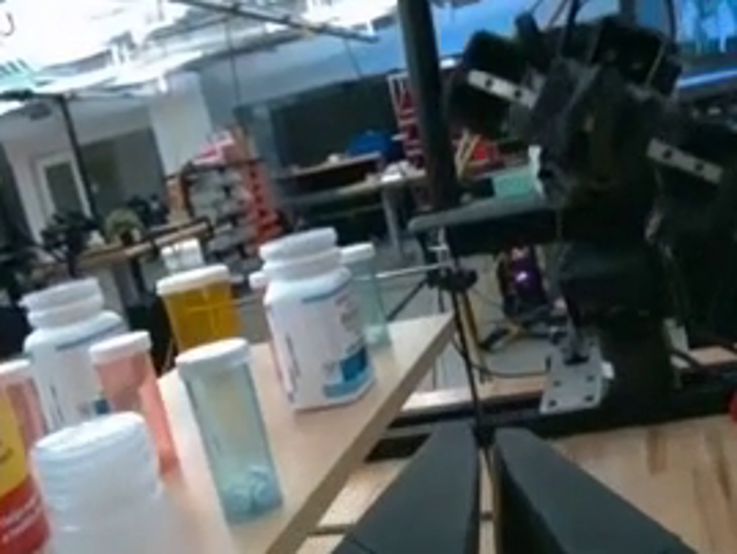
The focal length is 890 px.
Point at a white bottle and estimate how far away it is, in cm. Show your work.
Position in the image: (308, 305)
Opposite edges: (295, 237), (332, 403)
Apparent size = √((332 − 295)² + (403 − 237)²) = 170 px
Real size ≈ 8.1 cm
Depth = focal length × real size / apparent size = 890 × 8.1 / 170 = 42.4 cm
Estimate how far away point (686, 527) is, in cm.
53.8
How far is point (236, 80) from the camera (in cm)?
505.5
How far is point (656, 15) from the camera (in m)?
1.03
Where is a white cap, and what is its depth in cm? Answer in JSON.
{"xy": [212, 275], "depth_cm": 54.7}
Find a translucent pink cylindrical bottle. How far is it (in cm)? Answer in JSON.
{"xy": [119, 355], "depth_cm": 37.9}
